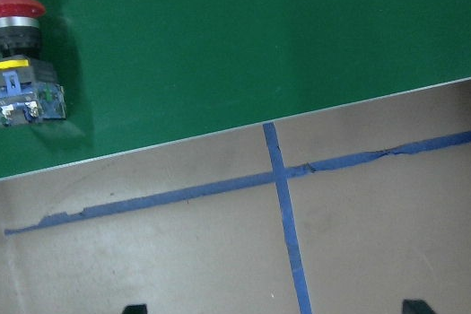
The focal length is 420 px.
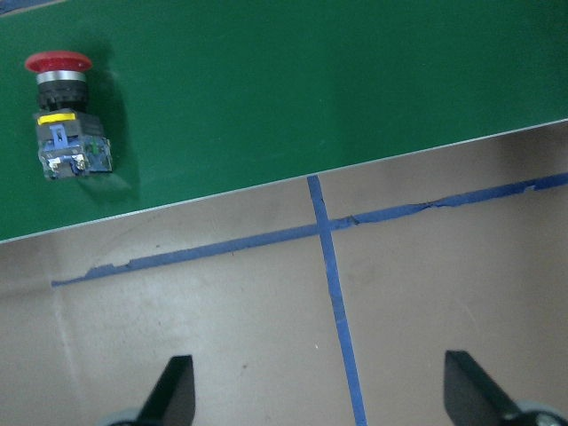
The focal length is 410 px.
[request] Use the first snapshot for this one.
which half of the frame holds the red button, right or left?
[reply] left
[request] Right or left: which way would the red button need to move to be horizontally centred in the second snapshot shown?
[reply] right
